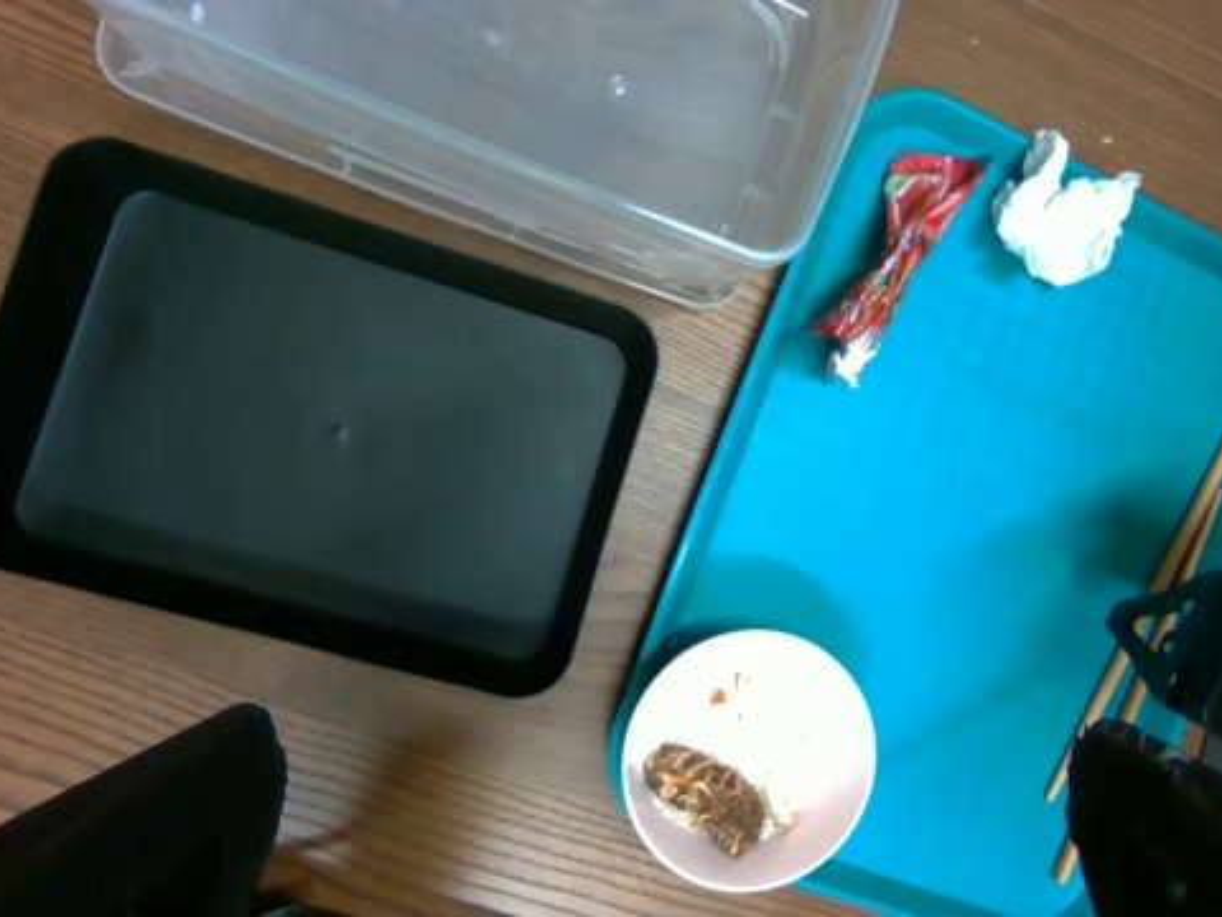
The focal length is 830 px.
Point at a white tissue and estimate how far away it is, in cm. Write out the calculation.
Position in the image: (1060, 225)
Edges: (1009, 184), (1114, 240)
Size in pixels = sqrt((1114 - 1009)**2 + (240 - 184)**2) = 119 px
Physical size ~ 6.5 cm
Depth = focal length * physical size / size in pixels = 830 * 6.5 / 119 = 45.3 cm
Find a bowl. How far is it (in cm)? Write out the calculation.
Position in the image: (754, 699)
Edges: (655, 854), (840, 669)
Size in pixels = sqrt((840 - 655)**2 + (854 - 669)**2) = 262 px
Physical size ~ 12.4 cm
Depth = focal length * physical size / size in pixels = 830 * 12.4 / 262 = 39.3 cm
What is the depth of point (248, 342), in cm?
38.6
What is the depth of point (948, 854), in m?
0.445
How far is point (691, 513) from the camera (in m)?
0.414
